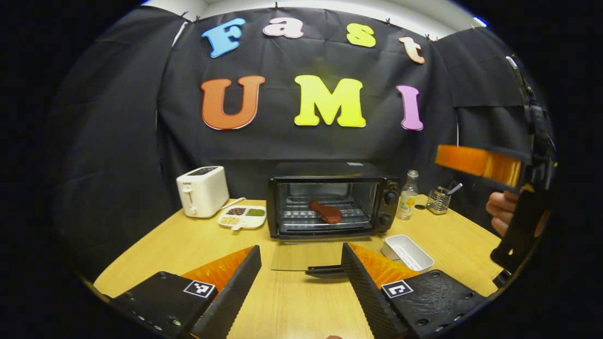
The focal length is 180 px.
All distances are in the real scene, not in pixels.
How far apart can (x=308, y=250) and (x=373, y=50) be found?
1.101 metres

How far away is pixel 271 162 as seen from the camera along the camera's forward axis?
2.554 feet

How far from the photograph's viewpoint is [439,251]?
1.023ft

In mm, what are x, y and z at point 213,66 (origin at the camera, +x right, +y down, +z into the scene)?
(-452, -606, 664)

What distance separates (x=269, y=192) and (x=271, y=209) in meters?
0.054

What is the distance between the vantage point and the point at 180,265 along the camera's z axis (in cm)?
28.2

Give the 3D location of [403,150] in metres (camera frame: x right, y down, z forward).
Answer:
(0.537, -0.117, 0.805)

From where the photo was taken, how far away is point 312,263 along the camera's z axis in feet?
1.151

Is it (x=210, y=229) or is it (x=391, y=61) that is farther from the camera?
(x=391, y=61)

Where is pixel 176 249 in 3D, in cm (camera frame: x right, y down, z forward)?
(-34.1, 24.5, 33.5)

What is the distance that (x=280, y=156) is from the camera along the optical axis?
78.6 centimetres

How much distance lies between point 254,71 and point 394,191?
0.822m

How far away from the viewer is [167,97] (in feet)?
2.012

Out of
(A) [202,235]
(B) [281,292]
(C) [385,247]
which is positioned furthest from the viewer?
(A) [202,235]

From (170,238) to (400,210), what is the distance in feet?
2.474

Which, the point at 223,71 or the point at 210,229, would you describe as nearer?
the point at 210,229

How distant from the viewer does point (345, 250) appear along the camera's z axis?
133 millimetres

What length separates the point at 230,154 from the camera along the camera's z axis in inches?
30.02

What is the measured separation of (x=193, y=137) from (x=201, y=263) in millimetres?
654

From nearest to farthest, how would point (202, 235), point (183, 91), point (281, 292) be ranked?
1. point (281, 292)
2. point (202, 235)
3. point (183, 91)

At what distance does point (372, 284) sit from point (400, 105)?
944 millimetres

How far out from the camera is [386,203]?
411 mm

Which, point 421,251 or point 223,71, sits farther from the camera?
point 223,71
